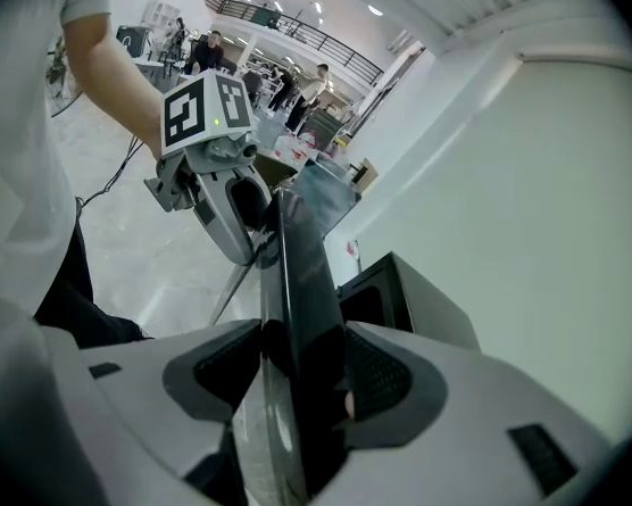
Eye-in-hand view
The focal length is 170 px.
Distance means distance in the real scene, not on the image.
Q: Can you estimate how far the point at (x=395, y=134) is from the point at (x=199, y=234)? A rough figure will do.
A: 188 centimetres
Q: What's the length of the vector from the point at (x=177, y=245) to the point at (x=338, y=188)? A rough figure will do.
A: 126 centimetres
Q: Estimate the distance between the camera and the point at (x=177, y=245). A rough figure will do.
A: 100 centimetres
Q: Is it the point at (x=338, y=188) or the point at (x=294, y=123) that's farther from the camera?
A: the point at (x=294, y=123)
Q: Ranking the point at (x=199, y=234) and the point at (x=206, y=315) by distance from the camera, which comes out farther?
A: the point at (x=199, y=234)
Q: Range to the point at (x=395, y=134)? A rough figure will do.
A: 128 centimetres
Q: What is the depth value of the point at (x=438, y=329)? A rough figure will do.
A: 19 centimetres
